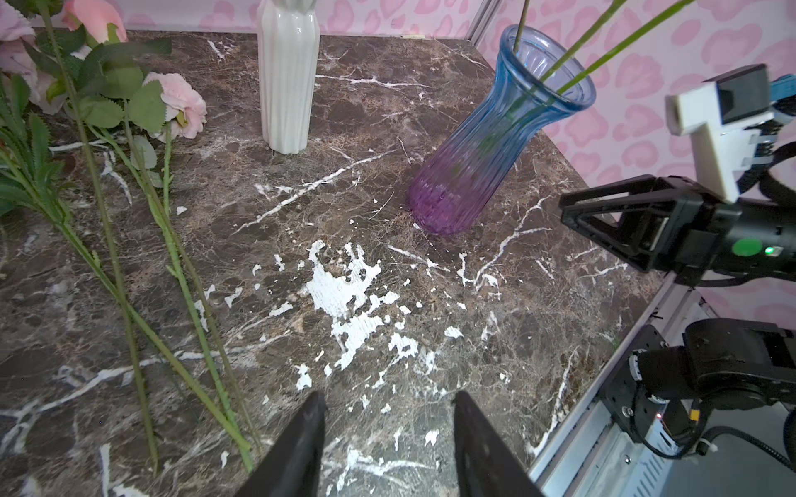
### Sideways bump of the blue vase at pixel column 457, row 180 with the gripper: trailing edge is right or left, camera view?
Left.

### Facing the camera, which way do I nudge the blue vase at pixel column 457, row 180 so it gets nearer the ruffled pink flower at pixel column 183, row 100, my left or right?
Right.

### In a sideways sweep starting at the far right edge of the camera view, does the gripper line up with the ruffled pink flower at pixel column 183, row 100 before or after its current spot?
After.

